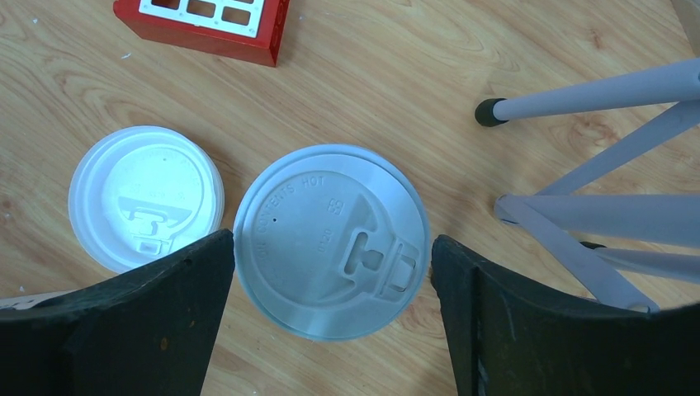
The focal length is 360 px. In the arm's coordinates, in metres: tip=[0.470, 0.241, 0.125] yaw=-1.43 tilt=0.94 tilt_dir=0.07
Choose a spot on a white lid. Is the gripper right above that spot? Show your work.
White lid: at (331, 230)
Going straight down, the gripper lands at: (332, 238)
Offset right in the picture ≈ 0.000 m
Offset up in the picture ≈ 0.003 m
Picture right, in the arm's axes = (cos(yaw), sin(yaw)) = (cos(-1.43), sin(-1.43)) = (0.140, -0.990)
Picture up, in the arm's axes = (-sin(yaw), cos(yaw)) = (0.990, 0.140)
Move = offset right × picture right + offset up × picture up = 0.000 × (0.140, -0.990) + 0.003 × (0.990, 0.140) = (0.003, 0.000) m
Target = tip + move = (0.470, 0.241) + (0.003, 0.000) = (0.473, 0.241) m
Length of the move = √(0.003² + 0.000²) = 0.003 m
Lined up (within 0.02 m)? 0.003 < 0.02, so yes
